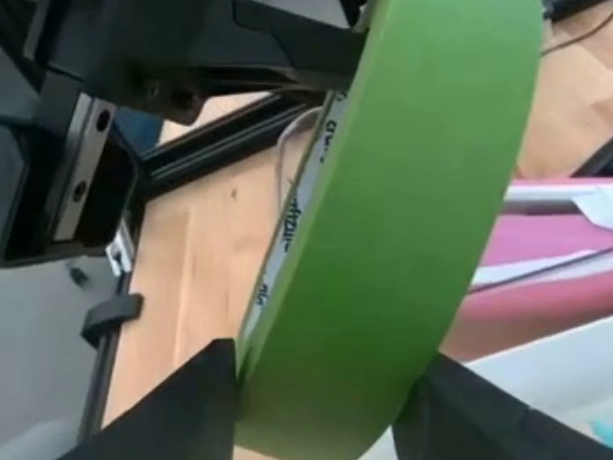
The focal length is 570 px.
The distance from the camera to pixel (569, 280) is 26.9 cm.
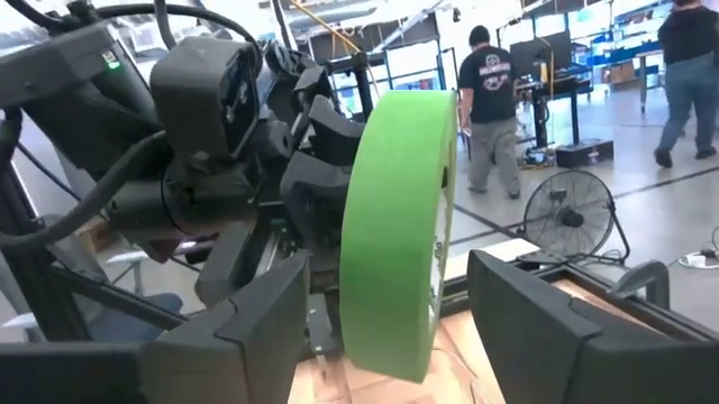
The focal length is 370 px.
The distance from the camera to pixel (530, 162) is 446.5 cm.
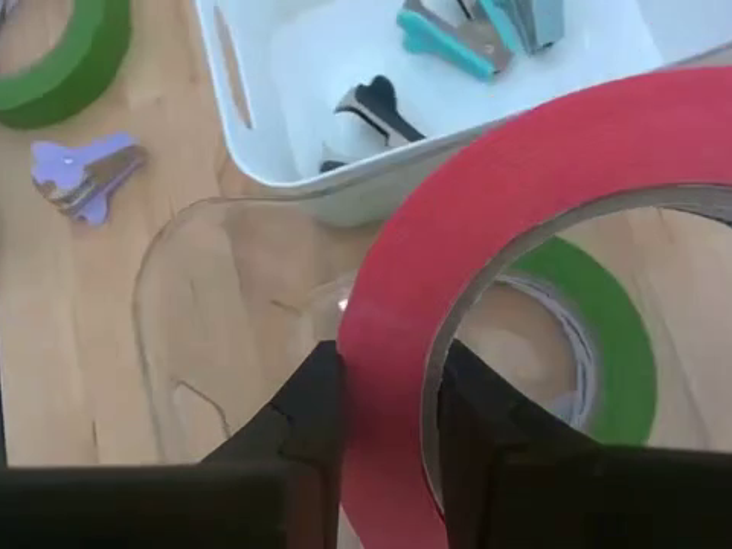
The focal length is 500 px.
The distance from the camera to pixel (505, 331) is 22.1 cm.
